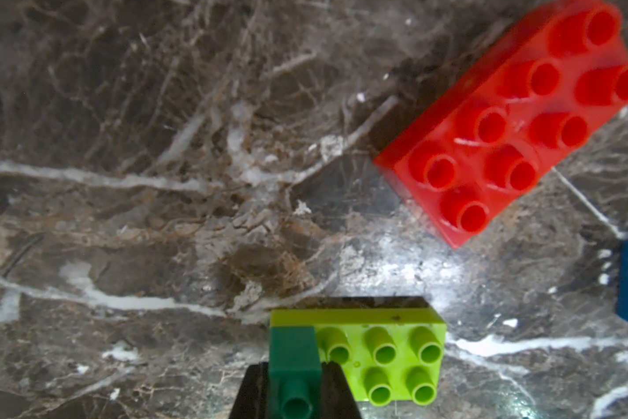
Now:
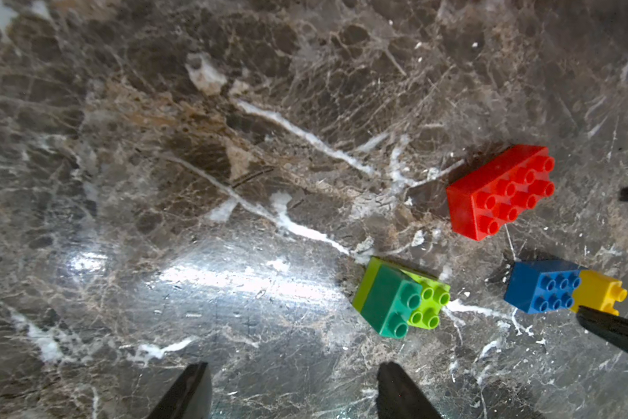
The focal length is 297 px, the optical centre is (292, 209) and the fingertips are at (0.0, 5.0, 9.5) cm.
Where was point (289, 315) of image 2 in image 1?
[170, 411]
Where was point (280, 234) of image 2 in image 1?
[101, 315]
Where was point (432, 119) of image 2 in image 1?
[286, 53]
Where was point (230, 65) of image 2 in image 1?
out of view
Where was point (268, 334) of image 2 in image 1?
out of view
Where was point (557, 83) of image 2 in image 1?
out of view
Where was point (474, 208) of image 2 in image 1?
[412, 189]
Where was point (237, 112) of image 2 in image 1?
out of view
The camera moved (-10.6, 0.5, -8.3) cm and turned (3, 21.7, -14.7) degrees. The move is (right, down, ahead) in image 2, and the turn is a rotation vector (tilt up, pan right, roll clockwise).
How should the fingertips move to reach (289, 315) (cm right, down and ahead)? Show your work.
In image 1: (170, 411)
Lens distortion: small
Without the rotation = (170, 411) rotated by (-3, -21.7, 14.7) degrees = (-83, 440)
Disparity in x = -83 - 289 = -372 px
Pixels from centre = -83 - 292 = -375 px
Depth = (focal length * move right - pixels from centre * move ahead) / disparity = (297 * (-10.6) - (-375) * (-8.3)) / (-372) = (-3148.2 - 3112.5) / (-372) = -6260.7 / (-372) = 16.8 cm
Right of the camera ≈ -0.2 cm
Down from the camera ≈ 5.6 cm
From the fingertips = (right, down, depth) - fingertips = (-0.2, 5.6, 16.8) - (0.0, 5.0, 9.5) = (-0.2, 0.6, 7.3) cm
Would closing now pinch that exact spot? no
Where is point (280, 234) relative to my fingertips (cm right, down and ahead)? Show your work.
In image 1: (101, 315)
Lens distortion: small
Without the rotation = (101, 315) rotated by (-3, -21.7, 14.7) degrees = (-172, 291)
Disparity in x = -172 - 280 = -452 px
Pixels from centre = -172 - 292 = -464 px
Depth = (focal length * move right - pixels from centre * move ahead) / disparity = (297 * (-10.6) - (-464) * (-8.3)) / (-452) = (-3148.2 - 3851.2) / (-452) = -6999.4 / (-452) = 15.5 cm
Right of the camera = (x - centre x) * depth / focal length = (280 - 292) * 15.5 / 297 = -0.6 cm
Down from the camera = (y - centre y) * depth / focal length = (234 - 209) * 15.5 / 297 = 1.3 cm
From the fingertips = (right, down, depth) - fingertips = (-0.6, 1.3, 15.5) - (0.0, 5.0, 9.5) = (-0.6, -3.7, 6.0) cm
Would closing now pinch that exact spot? no
